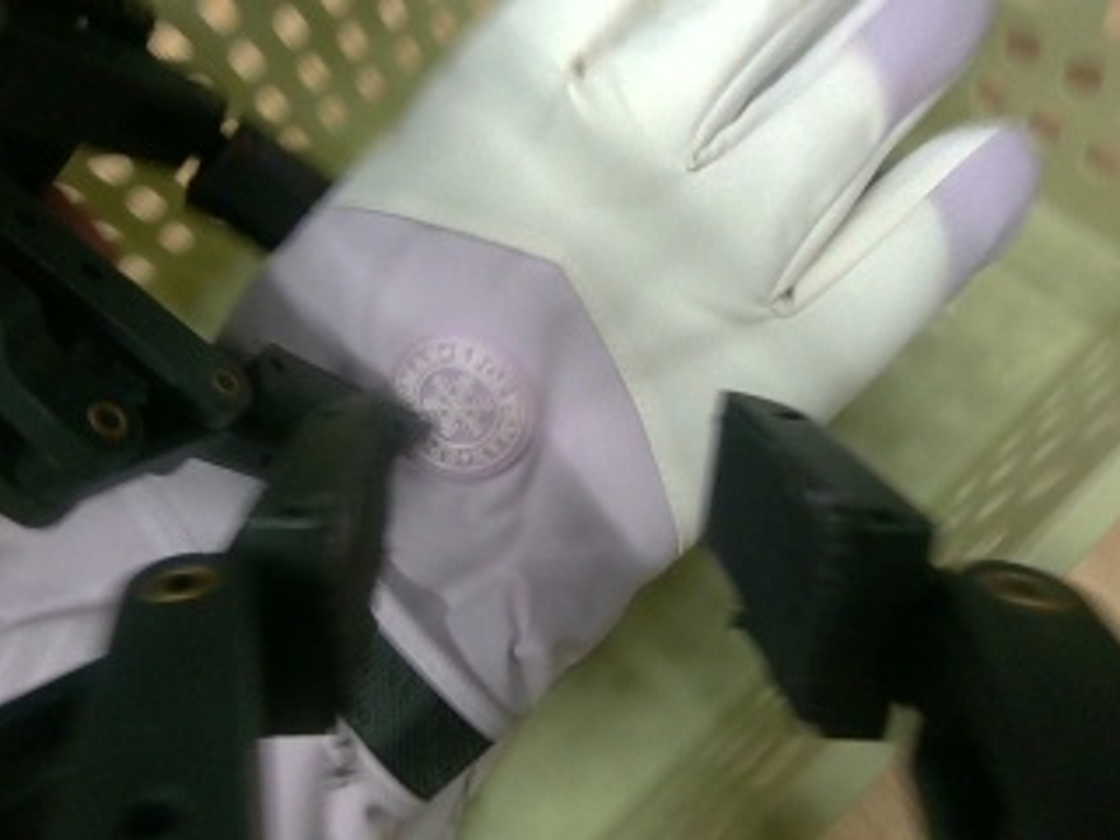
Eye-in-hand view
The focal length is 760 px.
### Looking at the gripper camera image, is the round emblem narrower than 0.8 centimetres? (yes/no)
no

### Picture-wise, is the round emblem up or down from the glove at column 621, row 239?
down

